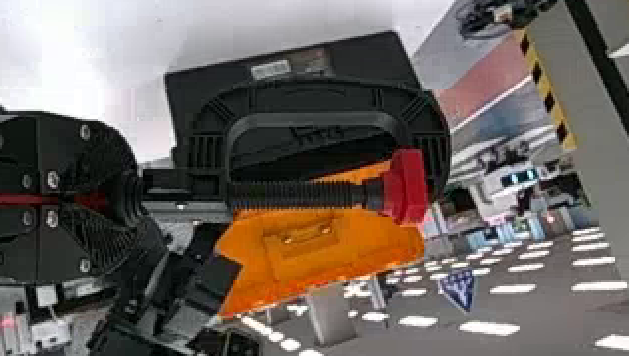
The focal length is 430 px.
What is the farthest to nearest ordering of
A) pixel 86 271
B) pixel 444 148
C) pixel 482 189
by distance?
pixel 482 189
pixel 444 148
pixel 86 271

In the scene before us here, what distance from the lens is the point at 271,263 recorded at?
2.318ft

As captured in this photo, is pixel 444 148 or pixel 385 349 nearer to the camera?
pixel 444 148

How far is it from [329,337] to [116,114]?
22.081 feet

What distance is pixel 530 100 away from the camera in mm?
4744

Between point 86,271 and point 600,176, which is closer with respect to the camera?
point 86,271

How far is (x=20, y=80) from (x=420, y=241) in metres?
0.620

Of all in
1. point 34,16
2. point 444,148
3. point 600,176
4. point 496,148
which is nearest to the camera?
point 444,148

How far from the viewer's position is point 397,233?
75.7 centimetres

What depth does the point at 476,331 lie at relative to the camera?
5.799 metres

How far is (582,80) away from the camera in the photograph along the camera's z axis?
8.027ft

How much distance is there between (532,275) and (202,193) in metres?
8.067

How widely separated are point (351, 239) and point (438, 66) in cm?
253.9

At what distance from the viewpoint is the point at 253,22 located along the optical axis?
50.5cm

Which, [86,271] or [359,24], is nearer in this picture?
[86,271]

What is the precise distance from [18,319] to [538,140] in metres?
8.874

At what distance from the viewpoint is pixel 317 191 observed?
173 mm

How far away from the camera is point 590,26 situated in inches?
58.77

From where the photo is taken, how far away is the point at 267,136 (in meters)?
0.533

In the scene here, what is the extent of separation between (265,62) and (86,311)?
1.365 m

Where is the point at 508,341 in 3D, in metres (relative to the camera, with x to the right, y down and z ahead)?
(2.350, 1.999, 5.391)

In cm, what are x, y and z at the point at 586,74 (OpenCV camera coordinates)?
(141.6, -54.0, 242.6)

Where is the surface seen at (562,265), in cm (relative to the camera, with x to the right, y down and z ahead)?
(400.1, 143.6, 732.8)
